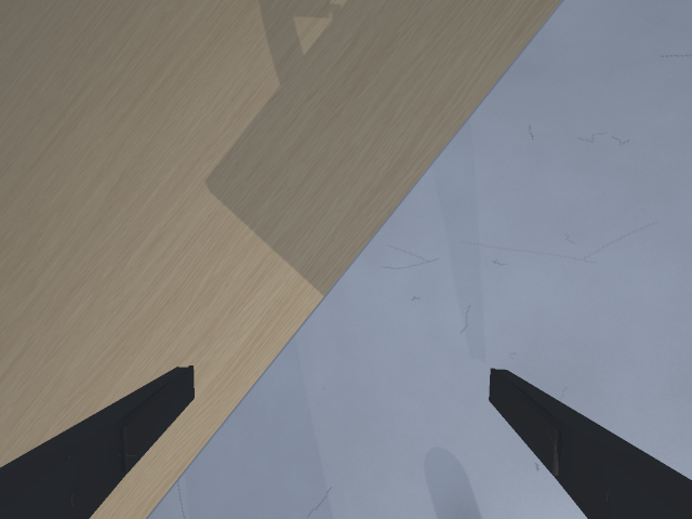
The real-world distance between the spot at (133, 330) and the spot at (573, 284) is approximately 135.6cm.
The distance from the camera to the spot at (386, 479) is 14.0cm.
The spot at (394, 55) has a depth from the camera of 109.9cm.
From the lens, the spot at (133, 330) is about 117.6cm away.
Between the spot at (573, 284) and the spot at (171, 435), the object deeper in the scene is the spot at (171, 435).
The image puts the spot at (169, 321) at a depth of 113.1cm.
